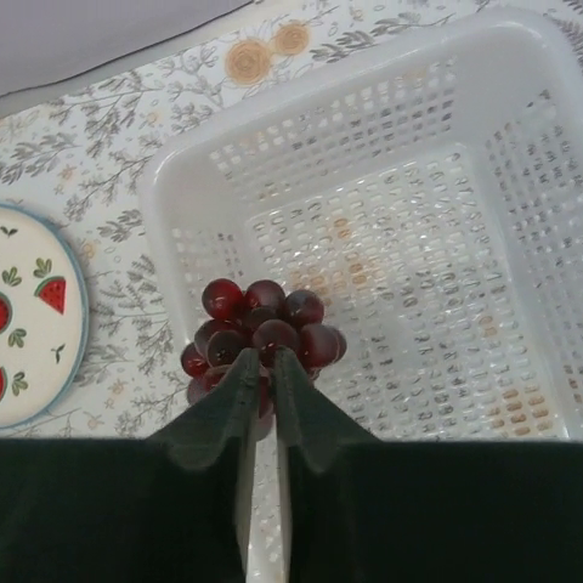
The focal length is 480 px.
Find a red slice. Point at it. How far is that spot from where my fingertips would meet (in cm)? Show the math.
Where the fingertips would meet: pixel (266, 358), depth ≈ 14.9 cm
Red slice: pixel (50, 290), depth ≈ 43.0 cm
Ahead = object depth - fingertip depth = 43.0 - 14.9 = 28.1 cm
Right of the fingertips ≈ -19.9 cm
Down from the fingertips ≈ -2.5 cm
Straight-line distance = √(ahead² + right² + down²) = √(28.1² + (-19.9)² + (-2.5)²) = 34.5 cm
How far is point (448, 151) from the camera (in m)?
0.359
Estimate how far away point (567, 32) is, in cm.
35.1
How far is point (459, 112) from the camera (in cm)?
32.5
